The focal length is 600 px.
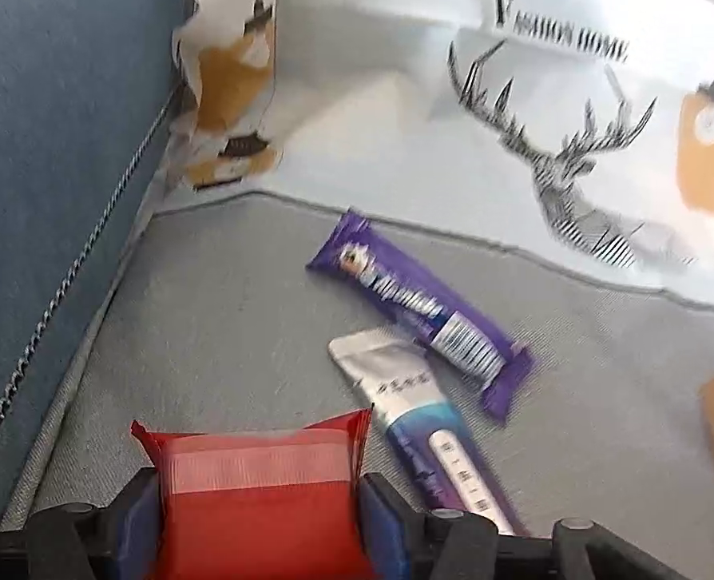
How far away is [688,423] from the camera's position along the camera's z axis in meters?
0.274

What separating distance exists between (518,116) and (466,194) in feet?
0.410

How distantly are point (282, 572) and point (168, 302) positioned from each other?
168mm

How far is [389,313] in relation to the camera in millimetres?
272

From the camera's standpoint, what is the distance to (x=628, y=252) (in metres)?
0.371

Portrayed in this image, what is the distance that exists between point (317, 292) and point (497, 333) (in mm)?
87

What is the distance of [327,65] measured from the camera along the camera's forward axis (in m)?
0.418

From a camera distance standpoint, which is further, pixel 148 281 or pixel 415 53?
pixel 415 53

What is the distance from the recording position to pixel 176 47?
0.317 metres

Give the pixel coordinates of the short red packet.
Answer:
(253,512)

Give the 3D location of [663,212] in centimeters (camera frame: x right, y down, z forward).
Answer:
(24.4, -6.5, 42.4)

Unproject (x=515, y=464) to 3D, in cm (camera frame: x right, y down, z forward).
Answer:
(6.8, 7.1, 23.6)

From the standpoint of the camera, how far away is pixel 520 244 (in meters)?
0.348

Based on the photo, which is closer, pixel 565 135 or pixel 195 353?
pixel 195 353

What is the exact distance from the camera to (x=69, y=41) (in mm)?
205

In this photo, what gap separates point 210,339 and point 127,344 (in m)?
0.037

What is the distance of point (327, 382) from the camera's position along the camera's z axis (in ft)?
0.811
